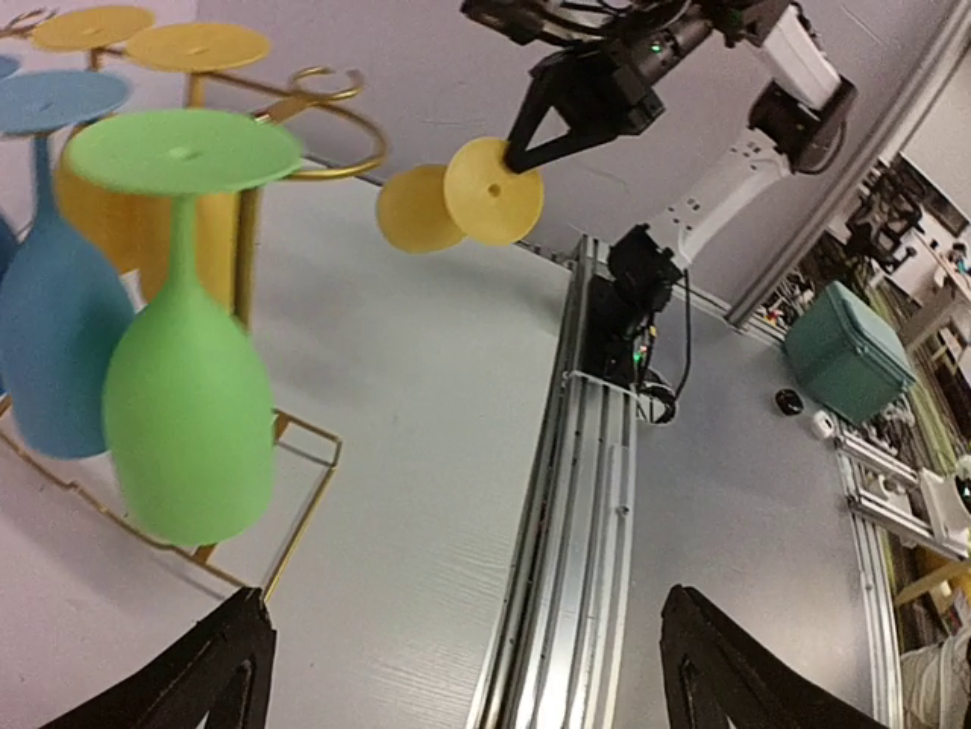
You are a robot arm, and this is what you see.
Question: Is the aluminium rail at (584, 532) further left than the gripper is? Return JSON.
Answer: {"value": false}

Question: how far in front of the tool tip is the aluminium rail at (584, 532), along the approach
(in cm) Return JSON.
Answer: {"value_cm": 29.7}

